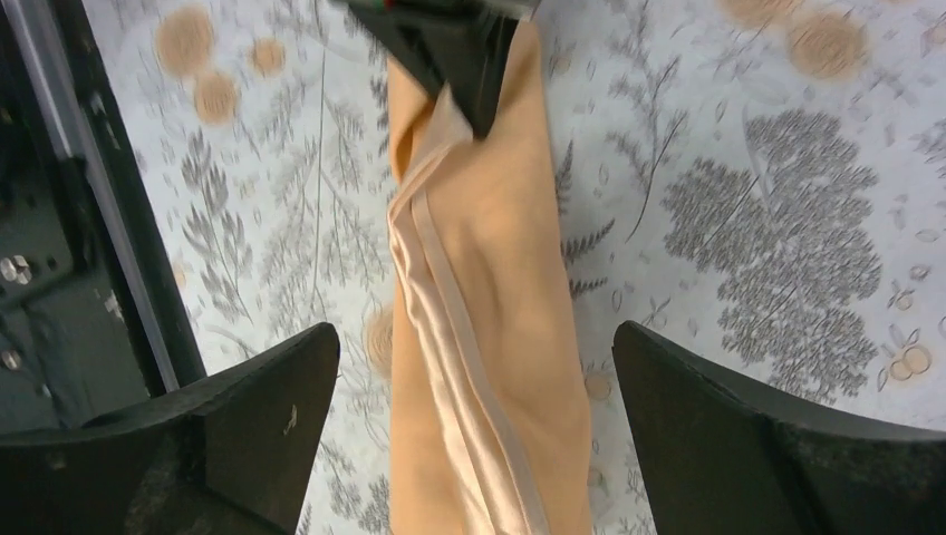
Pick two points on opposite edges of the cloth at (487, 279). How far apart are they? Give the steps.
Actual span ≈ 7.5 cm
Edge pixels: (398, 280), (567, 279)
Span in the image = √((567 − 398)² + (280 − 279)²) = 169 px
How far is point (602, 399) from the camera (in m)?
0.226
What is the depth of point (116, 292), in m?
0.280
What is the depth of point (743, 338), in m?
0.215
